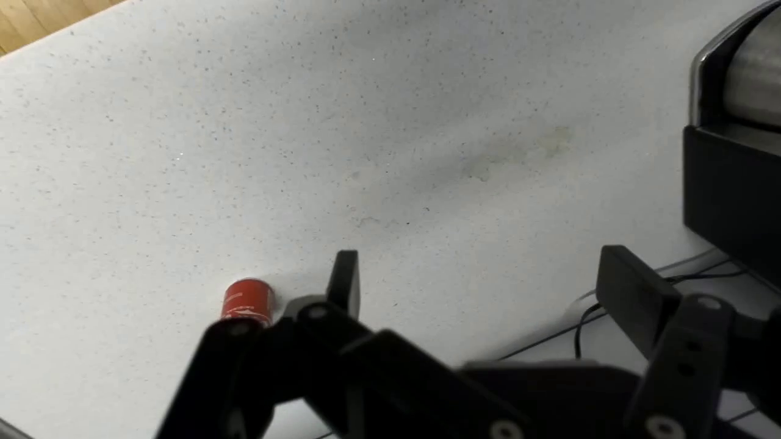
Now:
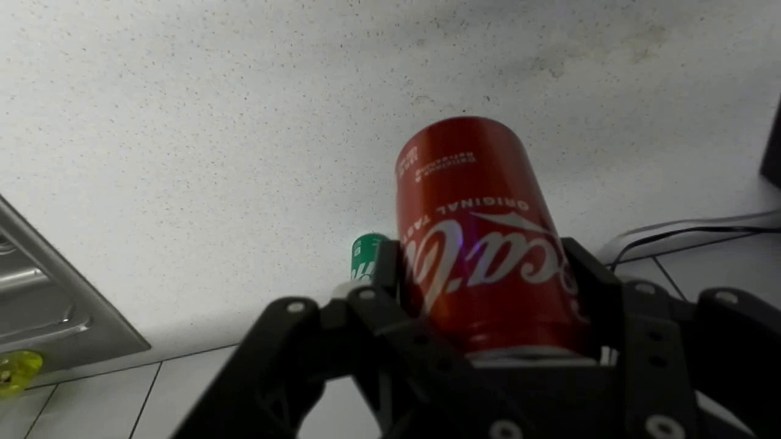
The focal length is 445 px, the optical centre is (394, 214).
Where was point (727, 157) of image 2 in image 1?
[652, 216]
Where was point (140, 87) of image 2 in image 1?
[92, 262]
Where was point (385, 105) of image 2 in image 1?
[334, 233]
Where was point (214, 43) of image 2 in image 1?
[161, 211]
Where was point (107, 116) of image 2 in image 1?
[61, 294]
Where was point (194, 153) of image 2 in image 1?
[154, 310]
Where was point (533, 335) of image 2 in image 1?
out of view
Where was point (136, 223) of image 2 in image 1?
[103, 386]
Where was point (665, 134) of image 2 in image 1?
[593, 208]
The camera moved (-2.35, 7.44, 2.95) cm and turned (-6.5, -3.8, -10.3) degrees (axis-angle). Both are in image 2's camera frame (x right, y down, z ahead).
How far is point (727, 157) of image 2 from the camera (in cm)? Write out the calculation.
In image 1: (652, 216)
Lens distortion: small
Corrected for the turn = (652, 216) rotated by (6.5, 3.8, 10.3) degrees = (693, 216)
Parallax in y = 216 - 157 = 59 px
Pixels from centre = 216 - 214 = 2 px
Depth = (focal length × move down - pixels from centre × move ahead) / parallax = (445 × 7.44 - 2 × 2.95) / 59 = (3310.8 - 5.9) / 59 = 3304.9 / 59 = 56.0 cm
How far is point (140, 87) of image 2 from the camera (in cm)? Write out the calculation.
In image 1: (92, 262)
Lens distortion: small
Corrected for the turn = (92, 262) rotated by (6.5, 3.8, 10.3) degrees = (134, 161)
Parallax in y = 161 - 87 = 74 px
Pixels from centre = 161 - 214 = -53 px
Depth = (focal length × move down - pixels from centre × move ahead) / parallax = (445 × 7.44 - (-53) × 2.95) / 74 = (3310.8 - (-156.35)) / 74 = 3467.15 / 74 = 46.9 cm
